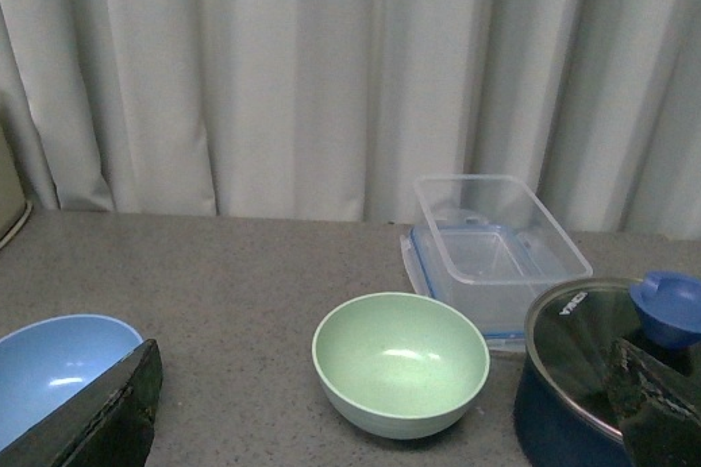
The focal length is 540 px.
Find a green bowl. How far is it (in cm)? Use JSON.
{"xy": [401, 361], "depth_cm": 47.4}
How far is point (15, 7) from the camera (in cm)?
55.5
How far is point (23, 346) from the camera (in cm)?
44.1
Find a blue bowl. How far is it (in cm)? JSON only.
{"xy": [681, 309], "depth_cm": 34.2}
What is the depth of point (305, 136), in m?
0.644
